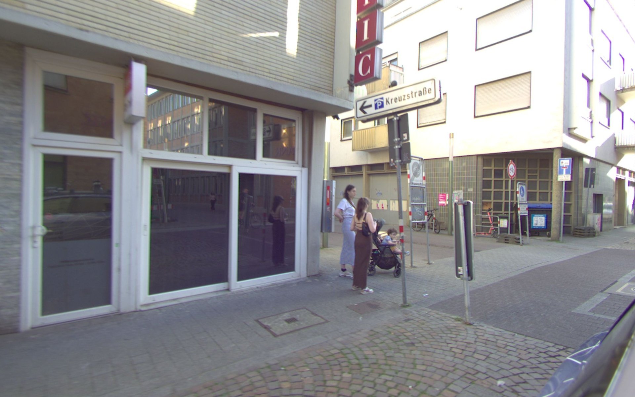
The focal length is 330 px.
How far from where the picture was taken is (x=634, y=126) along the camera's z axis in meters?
17.7

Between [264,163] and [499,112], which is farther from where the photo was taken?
[499,112]

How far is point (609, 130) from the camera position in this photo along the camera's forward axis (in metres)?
16.7

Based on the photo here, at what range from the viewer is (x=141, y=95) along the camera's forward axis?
391cm

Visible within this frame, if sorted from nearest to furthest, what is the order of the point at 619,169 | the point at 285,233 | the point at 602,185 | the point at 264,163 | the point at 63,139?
the point at 63,139, the point at 264,163, the point at 285,233, the point at 602,185, the point at 619,169

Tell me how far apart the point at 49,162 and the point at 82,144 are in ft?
1.29

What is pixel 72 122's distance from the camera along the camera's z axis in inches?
156

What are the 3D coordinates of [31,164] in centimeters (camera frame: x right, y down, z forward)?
(-317, -33, 370)

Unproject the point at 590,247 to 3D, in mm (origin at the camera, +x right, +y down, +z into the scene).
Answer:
(9521, 1738, 11281)

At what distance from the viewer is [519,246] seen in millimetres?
10954

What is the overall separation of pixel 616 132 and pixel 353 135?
1419 cm

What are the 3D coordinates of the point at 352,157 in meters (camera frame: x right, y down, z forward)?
(2.64, -2.46, 22.42)

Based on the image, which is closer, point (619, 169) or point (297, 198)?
point (297, 198)

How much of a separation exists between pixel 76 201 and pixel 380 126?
54.0 ft

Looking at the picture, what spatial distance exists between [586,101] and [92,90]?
17955 mm

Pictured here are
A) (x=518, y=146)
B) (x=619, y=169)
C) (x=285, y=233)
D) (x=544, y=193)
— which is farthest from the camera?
(x=619, y=169)

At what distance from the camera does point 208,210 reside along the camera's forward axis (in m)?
5.12

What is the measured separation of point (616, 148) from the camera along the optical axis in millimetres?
17820

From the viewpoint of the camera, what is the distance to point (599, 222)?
14854mm

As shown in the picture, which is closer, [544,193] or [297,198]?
[297,198]

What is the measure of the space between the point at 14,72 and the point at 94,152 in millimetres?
1065

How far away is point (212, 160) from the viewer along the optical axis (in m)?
5.04

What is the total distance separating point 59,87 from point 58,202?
1304 mm
